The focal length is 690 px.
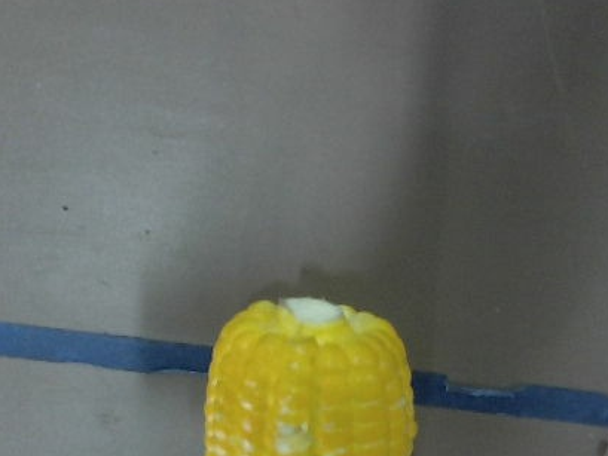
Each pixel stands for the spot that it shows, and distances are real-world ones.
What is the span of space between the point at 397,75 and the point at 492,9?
29 millimetres

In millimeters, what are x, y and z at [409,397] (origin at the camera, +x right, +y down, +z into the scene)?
(24, 39, 160)

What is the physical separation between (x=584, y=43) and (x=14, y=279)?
0.540ft

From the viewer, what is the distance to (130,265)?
0.188 meters

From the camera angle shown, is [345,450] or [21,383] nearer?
[345,450]

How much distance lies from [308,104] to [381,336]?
0.210ft

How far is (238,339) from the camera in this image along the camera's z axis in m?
0.158

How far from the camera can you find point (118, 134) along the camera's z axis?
182 mm

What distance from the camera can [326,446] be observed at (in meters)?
0.146

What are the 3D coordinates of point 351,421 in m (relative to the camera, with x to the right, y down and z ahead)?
(0.010, 0.041, 0.147)

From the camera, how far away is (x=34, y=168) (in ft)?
0.600

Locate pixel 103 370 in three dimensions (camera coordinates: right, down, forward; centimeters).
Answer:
(-5.7, 4.1, 19.2)

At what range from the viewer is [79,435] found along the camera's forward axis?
19.5 centimetres

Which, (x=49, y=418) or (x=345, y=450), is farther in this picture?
(x=49, y=418)

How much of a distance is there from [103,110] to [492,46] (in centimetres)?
10.3

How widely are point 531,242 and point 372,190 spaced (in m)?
0.045

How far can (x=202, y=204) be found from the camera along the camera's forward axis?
18.6 cm

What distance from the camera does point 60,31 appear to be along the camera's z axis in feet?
0.582

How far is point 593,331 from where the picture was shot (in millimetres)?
195

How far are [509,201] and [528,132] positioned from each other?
0.018 meters

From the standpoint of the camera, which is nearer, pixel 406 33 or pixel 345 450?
pixel 345 450
